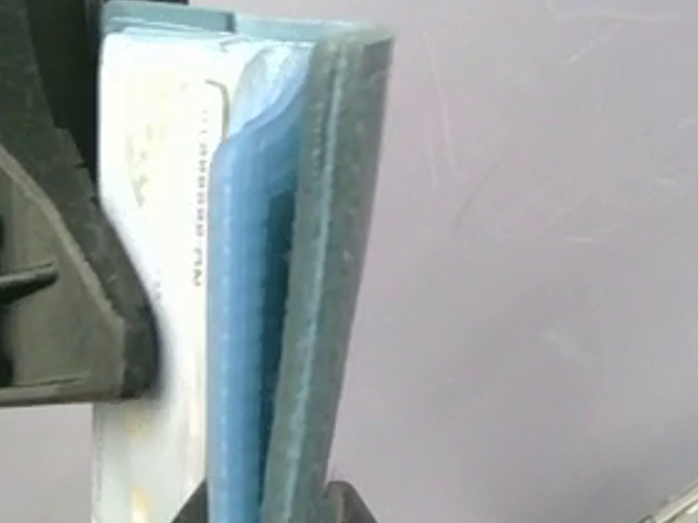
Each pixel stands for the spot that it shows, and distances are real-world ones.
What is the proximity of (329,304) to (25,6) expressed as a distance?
6.82 inches

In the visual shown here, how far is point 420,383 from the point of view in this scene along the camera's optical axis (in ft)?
2.32

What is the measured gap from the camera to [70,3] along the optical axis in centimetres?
24.1

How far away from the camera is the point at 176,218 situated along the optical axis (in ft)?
0.54

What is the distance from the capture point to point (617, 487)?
746 mm

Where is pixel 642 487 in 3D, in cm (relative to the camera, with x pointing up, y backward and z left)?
(-16.0, -74.8, -20.6)

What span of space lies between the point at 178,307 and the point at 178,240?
1.0 cm

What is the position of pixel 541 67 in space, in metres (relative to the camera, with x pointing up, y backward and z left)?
(0.111, -0.644, -0.112)

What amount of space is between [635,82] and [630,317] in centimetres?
15.1

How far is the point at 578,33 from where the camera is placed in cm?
64.0

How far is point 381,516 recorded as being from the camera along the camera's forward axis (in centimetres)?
73.9

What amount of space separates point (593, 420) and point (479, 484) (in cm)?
8.9

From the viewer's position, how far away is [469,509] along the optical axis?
74.3 cm

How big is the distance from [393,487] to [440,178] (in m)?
0.22

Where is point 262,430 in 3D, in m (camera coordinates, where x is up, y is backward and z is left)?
(-0.014, -0.086, 0.007)

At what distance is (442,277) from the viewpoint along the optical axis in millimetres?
683

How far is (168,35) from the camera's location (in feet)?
0.57
